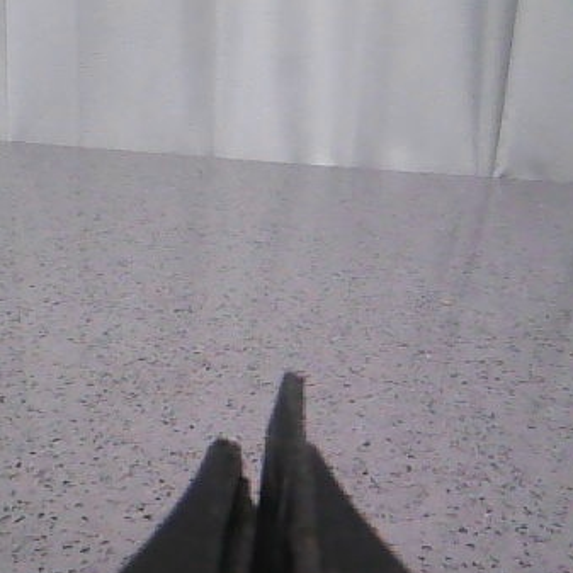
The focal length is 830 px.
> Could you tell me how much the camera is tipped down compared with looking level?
approximately 20°
